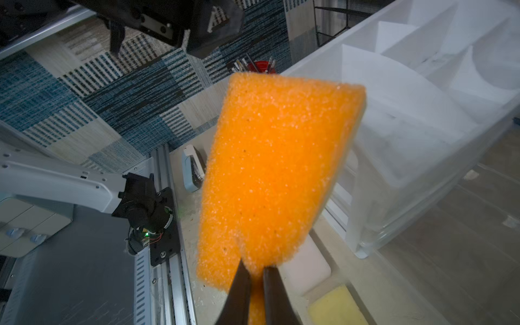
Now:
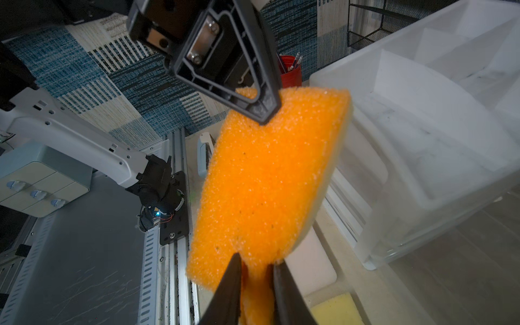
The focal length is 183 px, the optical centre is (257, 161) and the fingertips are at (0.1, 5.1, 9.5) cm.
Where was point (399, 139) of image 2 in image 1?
[368, 126]
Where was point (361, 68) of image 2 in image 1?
[326, 63]
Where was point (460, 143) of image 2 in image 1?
[421, 122]
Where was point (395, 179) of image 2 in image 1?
[365, 165]
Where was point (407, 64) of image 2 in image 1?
[366, 55]
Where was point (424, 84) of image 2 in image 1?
[382, 71]
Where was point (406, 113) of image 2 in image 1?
[373, 100]
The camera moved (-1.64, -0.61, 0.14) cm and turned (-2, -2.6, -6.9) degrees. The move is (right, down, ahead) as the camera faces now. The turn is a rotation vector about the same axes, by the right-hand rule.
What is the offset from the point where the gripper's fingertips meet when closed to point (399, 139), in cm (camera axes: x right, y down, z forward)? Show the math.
In image 1: (368, 126)
Lens distortion: small
Corrected for the turn = (368, 126) rotated by (2, 2.6, 6.9) degrees = (384, 133)
Shift in x = 384 − 399 = -15 px
Pixels from centre = 384 − 257 = 127 px
Depth = (focal length × move right − pixels from centre × move ahead) / shift = (183 × (-1.64) − 127 × 0.14) / (-15) = (-300.12 − 17.78) / (-15) = -317.9 / (-15) = 21.2 cm
Right of the camera ≈ 16.6 cm
Down from the camera ≈ -2.3 cm
From the fingertips = (right, down, depth) − fingertips = (16.6, -2.3, 21.2) − (0.1, 5.1, 9.5) = (16.5, -7.4, 11.7) cm
Would the fingertips close on that exact spot? no
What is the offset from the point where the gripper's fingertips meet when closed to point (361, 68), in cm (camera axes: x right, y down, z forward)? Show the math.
In image 1: (326, 63)
Lens distortion: small, but non-square pixels can throw off triangulation
Depth ≈ 23.5 cm
Right of the camera ≈ 13.5 cm
Down from the camera ≈ -11.2 cm
From the fingertips = (right, down, depth) − fingertips = (13.5, -11.2, 23.5) − (0.1, 5.1, 9.5) = (13.4, -16.3, 14.0) cm
Would the fingertips close on that exact spot? no
